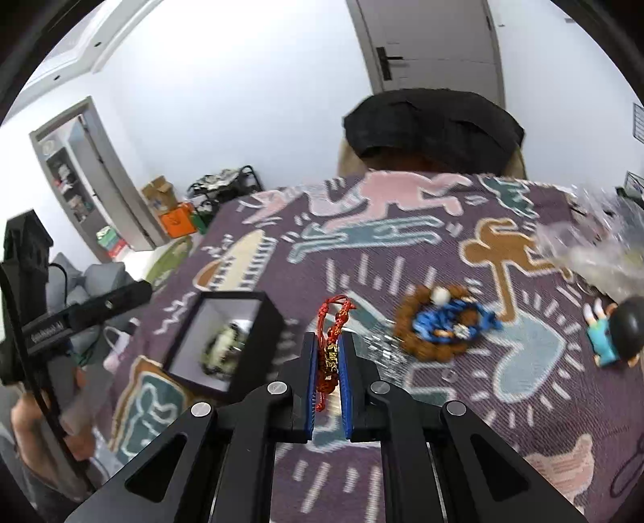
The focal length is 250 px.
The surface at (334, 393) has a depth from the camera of 8.6 inches.
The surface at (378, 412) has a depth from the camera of 2.7 inches.
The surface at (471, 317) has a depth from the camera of 8.5 inches.
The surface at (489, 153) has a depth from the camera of 17.1 inches.
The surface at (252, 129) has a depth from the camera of 60.8 inches.
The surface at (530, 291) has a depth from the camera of 8.8 inches.
